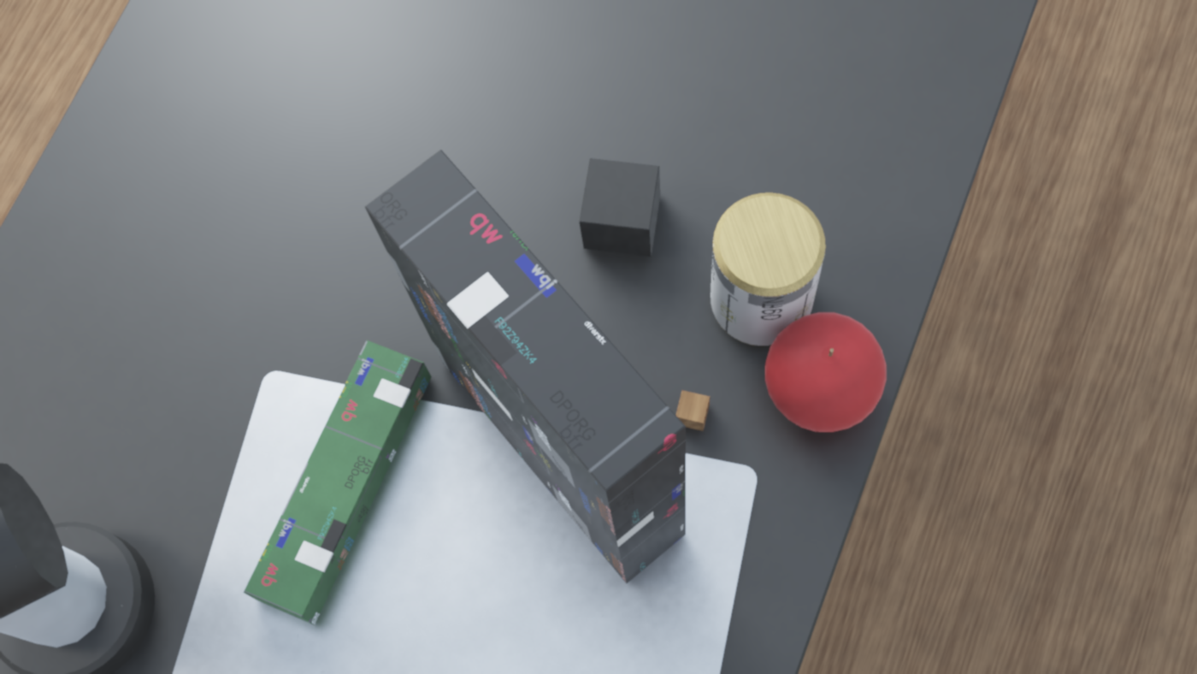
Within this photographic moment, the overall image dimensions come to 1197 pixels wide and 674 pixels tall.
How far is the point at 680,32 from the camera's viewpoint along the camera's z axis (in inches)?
45.40

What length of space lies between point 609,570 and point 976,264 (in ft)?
3.38

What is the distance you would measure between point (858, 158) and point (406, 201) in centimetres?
43.1

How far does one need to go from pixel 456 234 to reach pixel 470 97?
0.37m

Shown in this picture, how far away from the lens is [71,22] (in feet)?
6.85

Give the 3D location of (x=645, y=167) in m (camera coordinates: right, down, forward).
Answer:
(0.034, -0.122, 1.061)

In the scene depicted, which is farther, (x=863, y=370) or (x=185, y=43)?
(x=185, y=43)

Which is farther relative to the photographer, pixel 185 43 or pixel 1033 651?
pixel 1033 651

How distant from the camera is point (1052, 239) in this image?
1898 millimetres

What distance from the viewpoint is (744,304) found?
0.99 m

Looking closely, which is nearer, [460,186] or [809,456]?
[460,186]

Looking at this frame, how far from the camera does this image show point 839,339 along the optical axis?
986 millimetres

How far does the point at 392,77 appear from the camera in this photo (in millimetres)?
1154

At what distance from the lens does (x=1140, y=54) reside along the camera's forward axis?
6.489ft

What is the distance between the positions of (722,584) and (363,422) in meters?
0.27

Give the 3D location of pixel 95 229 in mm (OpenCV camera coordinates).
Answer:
(-384, -82, 1125)

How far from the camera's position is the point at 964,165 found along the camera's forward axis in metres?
1.10
